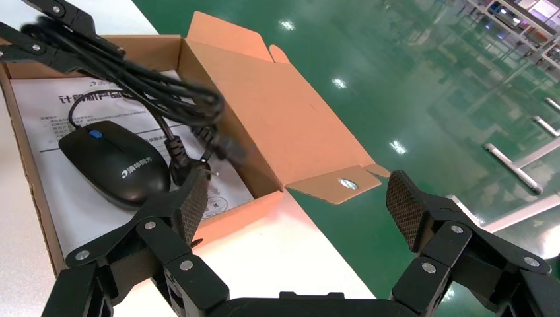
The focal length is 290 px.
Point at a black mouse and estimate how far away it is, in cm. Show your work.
Position in the image: (119, 162)
Endpoints: (93, 184), (142, 139)
Apparent size = sqrt((142 - 93)**2 + (184 - 139)**2) = 67 px
Real size ~ 5.7 cm
Depth = focal length * real size / apparent size = 290 * 5.7 / 67 = 24.7 cm
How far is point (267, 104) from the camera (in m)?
0.368
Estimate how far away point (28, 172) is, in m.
0.217
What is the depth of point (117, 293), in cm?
9.3
